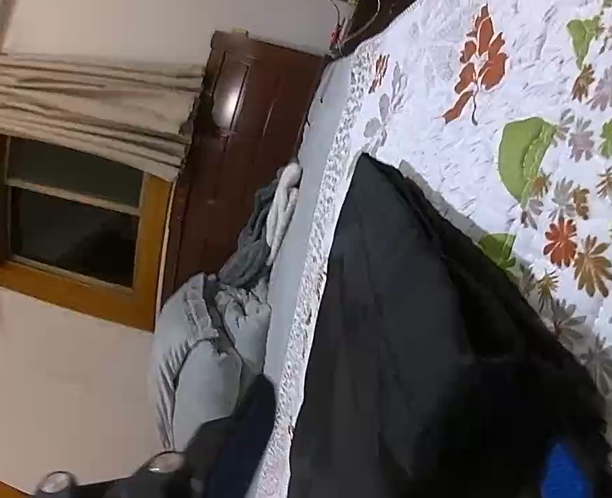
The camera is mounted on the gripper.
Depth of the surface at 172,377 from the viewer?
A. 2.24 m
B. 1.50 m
B
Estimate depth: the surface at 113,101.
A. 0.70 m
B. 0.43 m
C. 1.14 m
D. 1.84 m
D
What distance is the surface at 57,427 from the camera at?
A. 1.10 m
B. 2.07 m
B
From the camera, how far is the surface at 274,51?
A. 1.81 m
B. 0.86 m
A
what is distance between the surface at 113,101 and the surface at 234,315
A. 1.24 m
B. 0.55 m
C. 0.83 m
A
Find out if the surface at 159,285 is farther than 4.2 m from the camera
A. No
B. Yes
A
